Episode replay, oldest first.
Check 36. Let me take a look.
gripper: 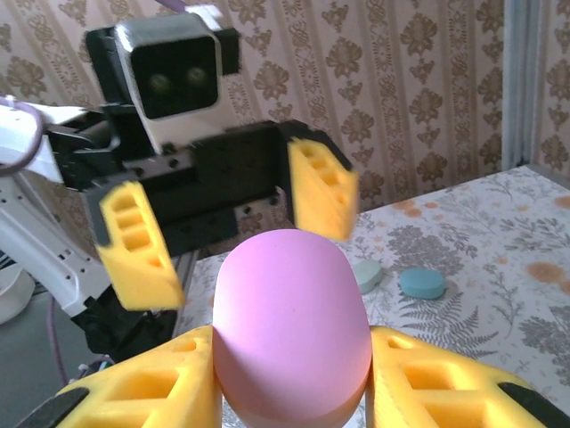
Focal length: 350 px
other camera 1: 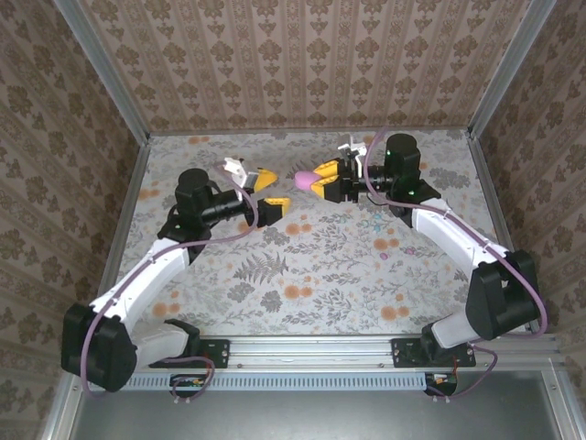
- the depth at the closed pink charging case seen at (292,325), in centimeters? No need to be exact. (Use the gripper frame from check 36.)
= 8
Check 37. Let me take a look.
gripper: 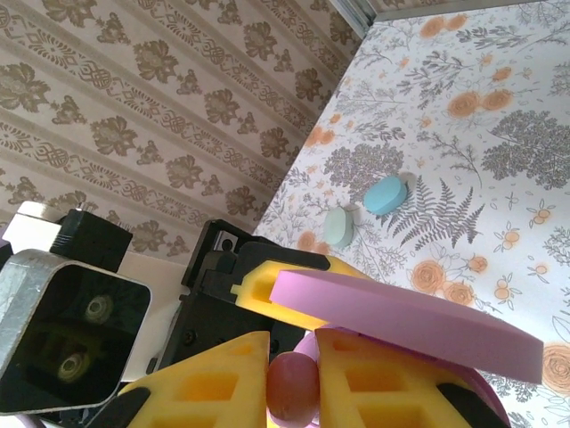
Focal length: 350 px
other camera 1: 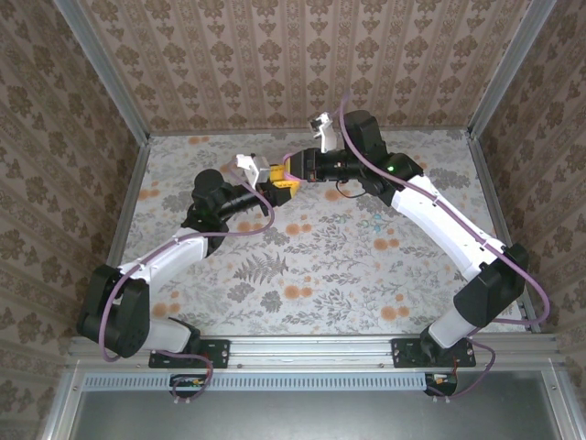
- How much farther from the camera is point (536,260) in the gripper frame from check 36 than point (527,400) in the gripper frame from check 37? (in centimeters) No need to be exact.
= 18
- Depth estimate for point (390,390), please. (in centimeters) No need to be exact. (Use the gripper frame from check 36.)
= 6
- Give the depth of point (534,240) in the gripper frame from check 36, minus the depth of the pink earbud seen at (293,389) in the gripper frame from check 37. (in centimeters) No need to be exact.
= 44
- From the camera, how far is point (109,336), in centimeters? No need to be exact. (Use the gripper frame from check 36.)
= 46
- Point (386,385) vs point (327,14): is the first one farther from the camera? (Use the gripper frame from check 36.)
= No
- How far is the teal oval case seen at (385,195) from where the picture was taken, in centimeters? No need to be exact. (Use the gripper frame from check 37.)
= 47
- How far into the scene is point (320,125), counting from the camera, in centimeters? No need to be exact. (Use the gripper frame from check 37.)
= 67
